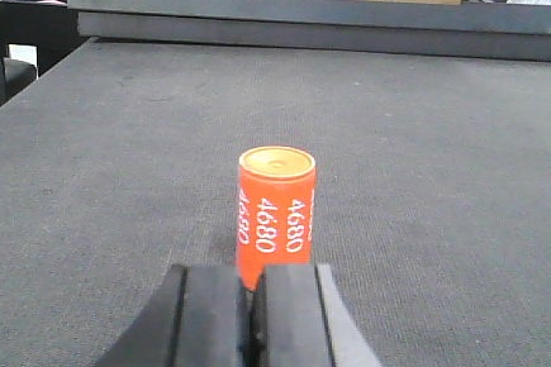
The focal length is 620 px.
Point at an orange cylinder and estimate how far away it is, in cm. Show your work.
Position in the image: (278, 213)
Endpoints: (238, 216), (311, 219)
Span in the image = √((311 - 238)² + (219 - 216)²) = 73 px
True span ≈ 4.3 cm
Depth = focal length × true span / span in the image = 620 × 4.3 / 73 = 36.5 cm
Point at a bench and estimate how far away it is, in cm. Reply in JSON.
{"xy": [481, 170], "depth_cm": 55.8}
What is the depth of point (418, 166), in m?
0.559
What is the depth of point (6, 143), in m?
0.579
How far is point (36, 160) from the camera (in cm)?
54.6
